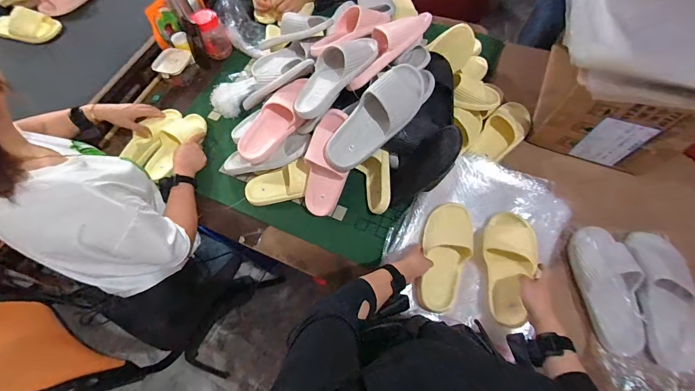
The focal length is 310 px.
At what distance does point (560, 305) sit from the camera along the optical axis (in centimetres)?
68.6

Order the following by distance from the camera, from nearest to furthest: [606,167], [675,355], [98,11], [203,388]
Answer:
[675,355] < [606,167] < [98,11] < [203,388]

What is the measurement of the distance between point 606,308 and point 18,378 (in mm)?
1212

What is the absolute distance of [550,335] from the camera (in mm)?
505

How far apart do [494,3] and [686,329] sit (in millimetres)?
1484

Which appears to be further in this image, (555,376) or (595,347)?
(595,347)

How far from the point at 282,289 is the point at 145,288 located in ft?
1.877

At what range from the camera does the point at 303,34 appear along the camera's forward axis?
0.835 meters

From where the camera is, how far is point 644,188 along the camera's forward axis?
0.813m

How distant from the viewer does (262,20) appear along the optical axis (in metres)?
1.117

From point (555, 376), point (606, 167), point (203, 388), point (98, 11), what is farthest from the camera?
point (203, 388)

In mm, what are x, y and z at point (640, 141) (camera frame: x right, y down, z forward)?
(664, -121, 714)

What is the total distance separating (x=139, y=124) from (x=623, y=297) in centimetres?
123.9

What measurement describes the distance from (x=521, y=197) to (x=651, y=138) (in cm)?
30.0

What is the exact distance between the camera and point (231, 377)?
1226 millimetres

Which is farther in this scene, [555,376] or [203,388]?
[203,388]

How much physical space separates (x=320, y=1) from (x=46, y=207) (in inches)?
38.48

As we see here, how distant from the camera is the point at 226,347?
4.166 ft

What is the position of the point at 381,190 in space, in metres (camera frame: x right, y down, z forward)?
(0.083, -0.011, 0.771)

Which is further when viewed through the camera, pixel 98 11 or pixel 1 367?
pixel 98 11

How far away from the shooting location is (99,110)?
0.849 m

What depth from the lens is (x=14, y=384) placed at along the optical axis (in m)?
0.631

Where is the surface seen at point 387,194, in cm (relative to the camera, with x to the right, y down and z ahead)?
(9.6, -0.3, 76.3)
